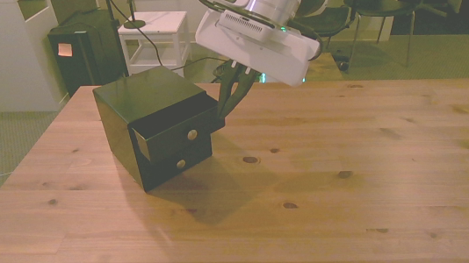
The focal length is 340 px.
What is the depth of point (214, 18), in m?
0.574
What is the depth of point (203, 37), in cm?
58.1
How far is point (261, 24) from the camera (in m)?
0.533
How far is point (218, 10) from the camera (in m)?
0.565
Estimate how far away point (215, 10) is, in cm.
56.7
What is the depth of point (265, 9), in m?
0.517
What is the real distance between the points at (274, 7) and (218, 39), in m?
0.110
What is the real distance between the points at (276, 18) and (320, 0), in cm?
15.3
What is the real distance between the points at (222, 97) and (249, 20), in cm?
13.4
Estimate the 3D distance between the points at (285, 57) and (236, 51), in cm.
8.2
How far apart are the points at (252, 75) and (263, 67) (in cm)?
2.5
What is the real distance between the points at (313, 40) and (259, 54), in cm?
8.7
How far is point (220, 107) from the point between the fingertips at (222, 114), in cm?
1.6
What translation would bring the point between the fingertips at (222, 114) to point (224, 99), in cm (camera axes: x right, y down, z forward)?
0.3, -2.5, -1.3
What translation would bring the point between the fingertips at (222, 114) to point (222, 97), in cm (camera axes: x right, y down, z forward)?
0.0, -2.8, -1.2
